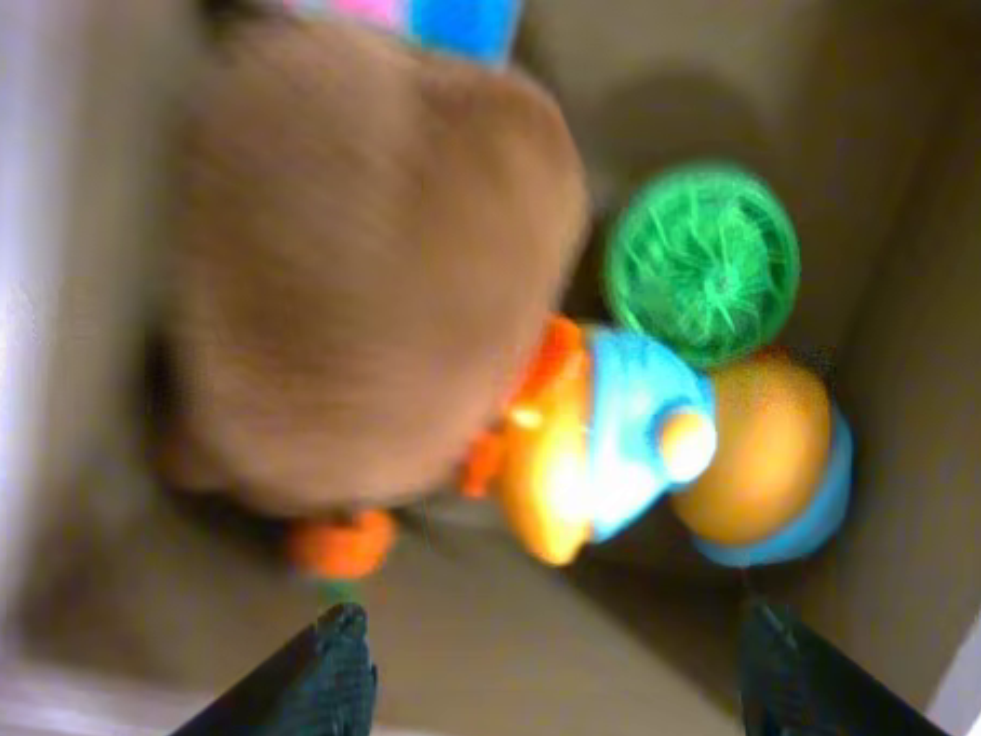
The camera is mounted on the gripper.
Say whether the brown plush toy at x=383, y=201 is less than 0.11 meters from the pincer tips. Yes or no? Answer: Yes.
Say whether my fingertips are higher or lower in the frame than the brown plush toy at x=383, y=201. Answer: Lower.
